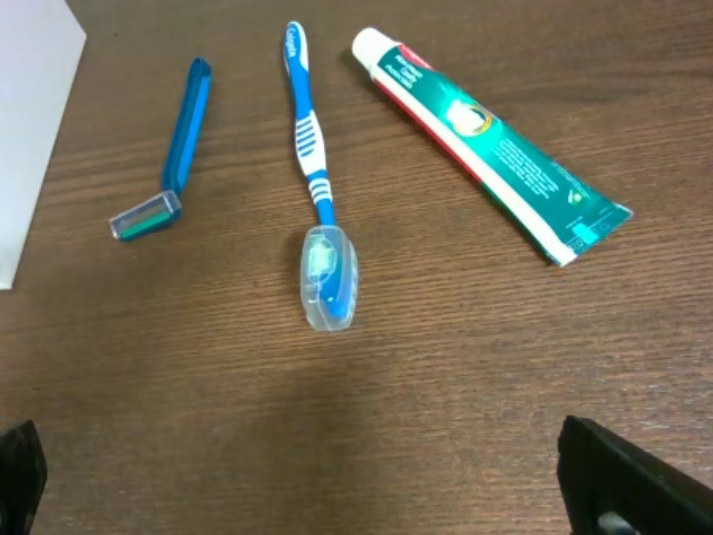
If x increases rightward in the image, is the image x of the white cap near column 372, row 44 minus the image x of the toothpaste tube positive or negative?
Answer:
negative
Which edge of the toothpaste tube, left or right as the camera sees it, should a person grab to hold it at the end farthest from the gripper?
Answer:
right
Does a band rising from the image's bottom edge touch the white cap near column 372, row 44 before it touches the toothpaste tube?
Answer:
no
